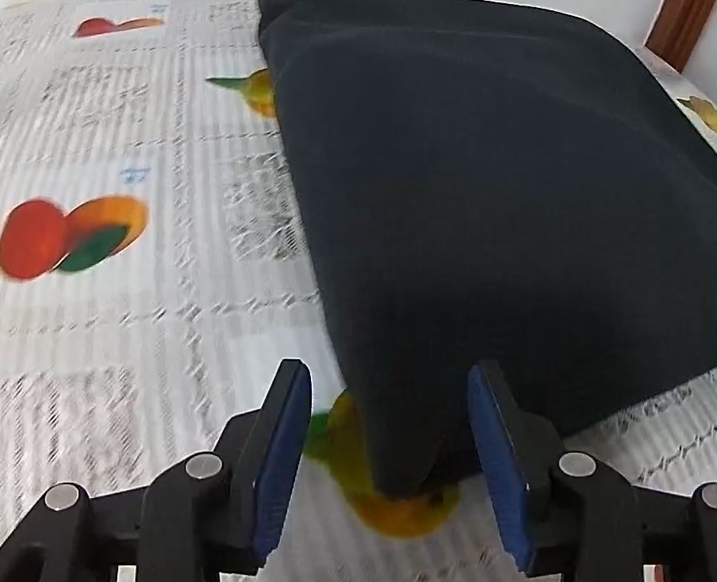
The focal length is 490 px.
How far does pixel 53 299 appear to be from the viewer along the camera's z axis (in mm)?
178

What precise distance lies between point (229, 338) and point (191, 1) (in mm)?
354

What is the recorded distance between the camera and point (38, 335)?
0.17 metres

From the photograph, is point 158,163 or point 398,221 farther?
point 158,163

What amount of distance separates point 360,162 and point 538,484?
0.521ft

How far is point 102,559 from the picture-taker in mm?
68

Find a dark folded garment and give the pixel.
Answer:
(477, 190)

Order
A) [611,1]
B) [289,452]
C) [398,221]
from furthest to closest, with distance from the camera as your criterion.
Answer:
[611,1] → [398,221] → [289,452]

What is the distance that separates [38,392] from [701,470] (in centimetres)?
27.7

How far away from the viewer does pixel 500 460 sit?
8.6cm

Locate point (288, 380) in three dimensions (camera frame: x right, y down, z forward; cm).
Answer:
(-1.6, 2.0, 10.8)

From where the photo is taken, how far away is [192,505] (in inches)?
2.77

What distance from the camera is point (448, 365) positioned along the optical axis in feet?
0.52

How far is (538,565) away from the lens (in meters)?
0.07

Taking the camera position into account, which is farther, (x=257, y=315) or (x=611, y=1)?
(x=611, y=1)

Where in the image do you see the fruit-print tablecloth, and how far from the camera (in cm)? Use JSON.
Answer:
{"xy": [80, 333], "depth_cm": 17.2}

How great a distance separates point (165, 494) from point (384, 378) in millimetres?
92

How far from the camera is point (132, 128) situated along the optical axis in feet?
0.82

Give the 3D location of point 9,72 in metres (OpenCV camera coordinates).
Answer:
(-0.266, -0.154, 0.269)
